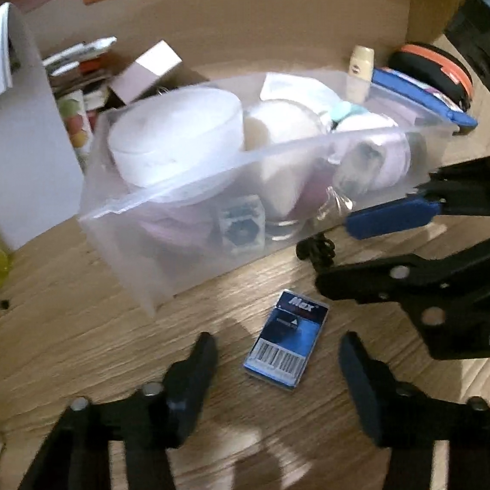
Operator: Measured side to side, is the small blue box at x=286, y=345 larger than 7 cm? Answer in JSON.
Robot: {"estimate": false}
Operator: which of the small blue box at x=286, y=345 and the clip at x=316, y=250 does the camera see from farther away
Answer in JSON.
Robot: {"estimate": "clip"}
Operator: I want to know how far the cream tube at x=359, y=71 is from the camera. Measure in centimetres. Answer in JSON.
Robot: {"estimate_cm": 31.3}
